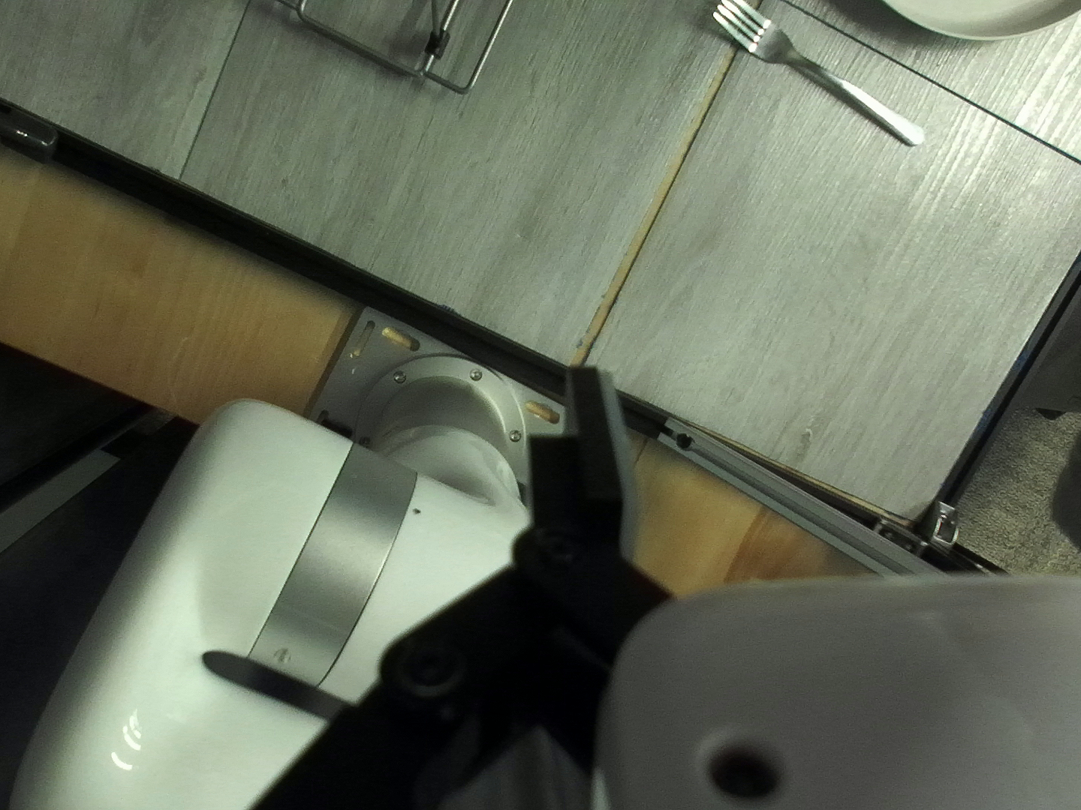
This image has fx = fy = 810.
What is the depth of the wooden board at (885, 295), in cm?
63.8
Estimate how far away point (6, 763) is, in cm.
51.9
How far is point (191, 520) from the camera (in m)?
0.305
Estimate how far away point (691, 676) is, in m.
0.072
